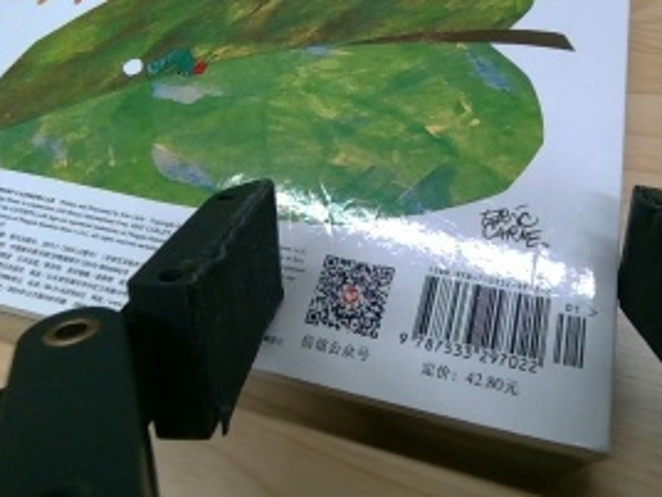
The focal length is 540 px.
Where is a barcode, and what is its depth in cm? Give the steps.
Position in the image: (475, 315)
Endpoints: (421, 303), (546, 331)
Size in pixels = √((546 − 421)² + (331 − 303)²) = 128 px
Real size ≈ 2.1 cm
Distance = focal length × real size ÷ size in pixels = 540 × 2.1 ÷ 128 = 8.9 cm
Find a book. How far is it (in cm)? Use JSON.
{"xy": [186, 53], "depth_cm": 13.7}
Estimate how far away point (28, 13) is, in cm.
15.3
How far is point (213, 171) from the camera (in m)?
0.110
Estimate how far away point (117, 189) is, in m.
0.109
